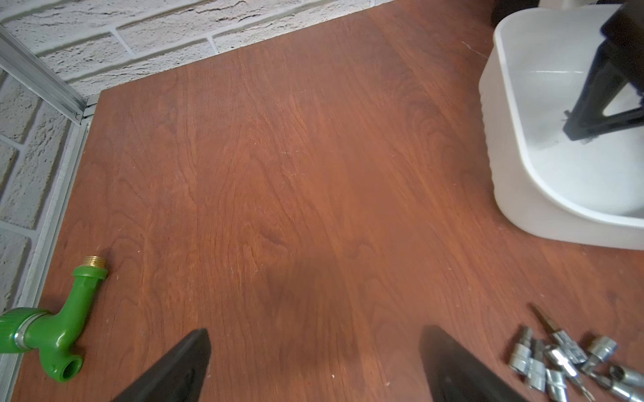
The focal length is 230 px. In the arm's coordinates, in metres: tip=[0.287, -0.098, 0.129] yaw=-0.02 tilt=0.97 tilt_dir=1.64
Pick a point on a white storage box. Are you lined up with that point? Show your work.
White storage box: pixel (569, 187)
Where the gripper would land if it went straight down: (336, 333)
Offset right in the image: about 0.240 m
Offset up in the image: about 0.120 m
Image right, in the arm's axes = (cos(yaw), sin(yaw)) = (cos(-0.02), sin(-0.02)) = (1.000, -0.020)
Image up, in the arm's axes = (-sin(yaw), cos(yaw)) = (0.020, 1.000)
Move = offset right * image right + offset up * image up = 0.240 * (1.000, -0.020) + 0.120 * (0.020, 1.000) = (0.242, 0.115) m
Target = tip + move = (0.287, -0.098) + (0.242, 0.115) = (0.529, 0.017) m
Length of the move = sqrt(0.242^2 + 0.115^2) = 0.268 m
Lined up (within 0.02 m)? 0.268 >= 0.02, so no
